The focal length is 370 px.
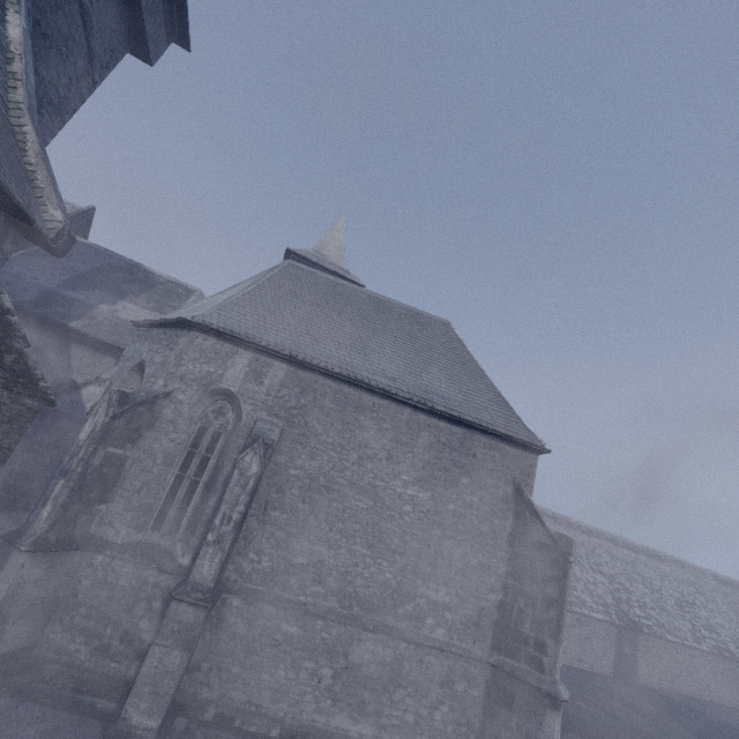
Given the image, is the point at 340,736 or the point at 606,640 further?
the point at 606,640

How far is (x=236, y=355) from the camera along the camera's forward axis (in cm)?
955

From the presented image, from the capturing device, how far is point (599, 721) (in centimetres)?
1441

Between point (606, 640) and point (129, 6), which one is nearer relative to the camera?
point (129, 6)

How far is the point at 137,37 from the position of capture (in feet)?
31.0

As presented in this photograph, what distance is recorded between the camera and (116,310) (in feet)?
46.8

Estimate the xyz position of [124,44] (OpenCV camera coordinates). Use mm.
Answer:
(-6137, -8130, 9242)

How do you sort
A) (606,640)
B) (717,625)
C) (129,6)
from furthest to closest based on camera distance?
1. (717,625)
2. (606,640)
3. (129,6)

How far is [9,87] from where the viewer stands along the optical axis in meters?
5.54

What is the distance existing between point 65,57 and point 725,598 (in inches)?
2065

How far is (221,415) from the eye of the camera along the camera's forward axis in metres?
9.33

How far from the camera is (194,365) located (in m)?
9.29

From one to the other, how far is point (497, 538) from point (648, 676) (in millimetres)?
24742

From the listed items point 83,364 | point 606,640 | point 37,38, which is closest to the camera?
point 37,38

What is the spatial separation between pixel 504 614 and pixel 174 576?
296 inches

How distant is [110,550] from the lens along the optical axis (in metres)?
7.76

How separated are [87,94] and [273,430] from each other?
913 cm

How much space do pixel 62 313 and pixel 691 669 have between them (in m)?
40.3

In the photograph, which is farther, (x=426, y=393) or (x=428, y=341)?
(x=428, y=341)

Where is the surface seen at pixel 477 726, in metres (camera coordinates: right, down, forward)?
(2.35, 7.79, 8.05)

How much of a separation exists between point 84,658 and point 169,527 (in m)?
2.56

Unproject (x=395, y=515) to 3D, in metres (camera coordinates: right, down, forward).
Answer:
(0.64, 3.60, 9.11)

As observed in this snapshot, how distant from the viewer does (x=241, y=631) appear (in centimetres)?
773
